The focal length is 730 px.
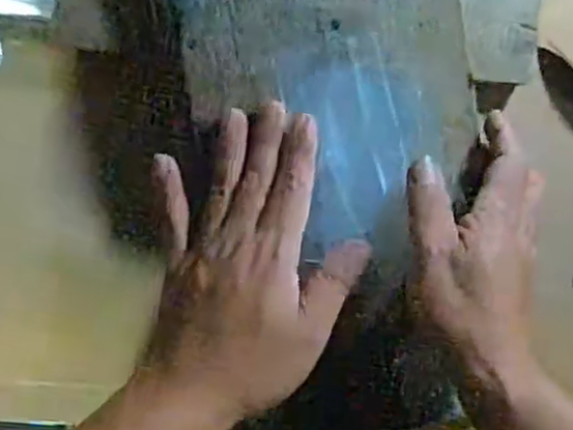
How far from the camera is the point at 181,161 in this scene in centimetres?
42.4

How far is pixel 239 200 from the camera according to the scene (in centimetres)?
40.6

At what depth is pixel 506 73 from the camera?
0.461m

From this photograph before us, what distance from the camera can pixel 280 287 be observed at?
0.379 m

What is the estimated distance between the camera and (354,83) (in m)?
0.423

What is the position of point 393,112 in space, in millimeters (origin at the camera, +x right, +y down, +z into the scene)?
(64, -61, 426)

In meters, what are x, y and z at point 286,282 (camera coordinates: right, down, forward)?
(0.001, 0.035, 0.382)

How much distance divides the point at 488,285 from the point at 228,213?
14.5cm

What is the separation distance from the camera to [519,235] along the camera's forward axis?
39.7 cm

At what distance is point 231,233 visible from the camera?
39.8 cm

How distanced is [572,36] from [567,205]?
115 mm

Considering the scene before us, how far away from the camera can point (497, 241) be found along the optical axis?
1.250 ft

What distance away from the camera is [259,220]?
39.8cm

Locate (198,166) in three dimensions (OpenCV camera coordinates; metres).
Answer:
(-0.049, -0.028, 0.423)
